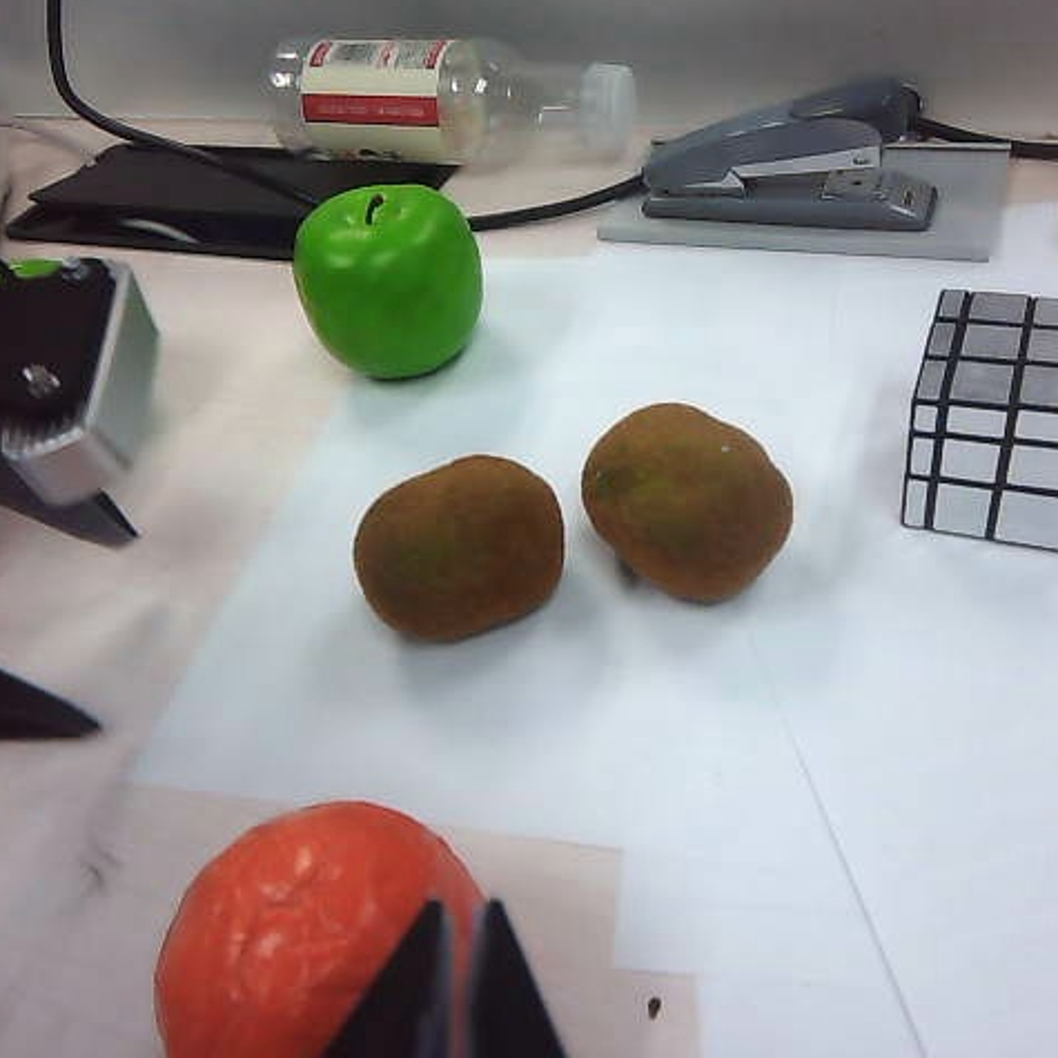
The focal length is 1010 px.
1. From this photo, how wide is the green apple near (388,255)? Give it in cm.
7.7 centimetres
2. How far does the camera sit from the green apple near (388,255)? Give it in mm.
405 millimetres
